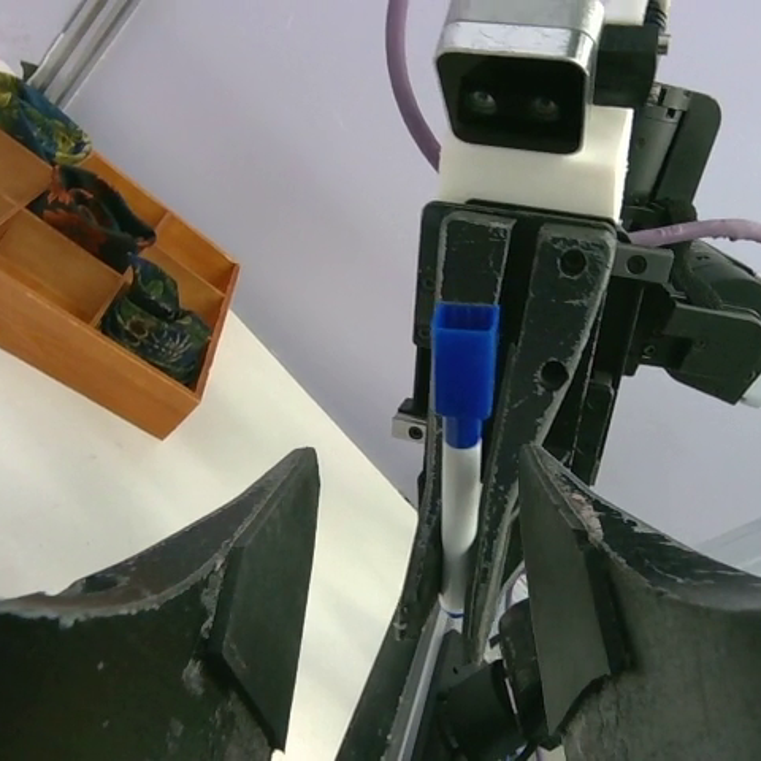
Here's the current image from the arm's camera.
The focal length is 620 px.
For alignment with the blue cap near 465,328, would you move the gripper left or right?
right
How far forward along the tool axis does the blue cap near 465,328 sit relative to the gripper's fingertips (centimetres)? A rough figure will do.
1
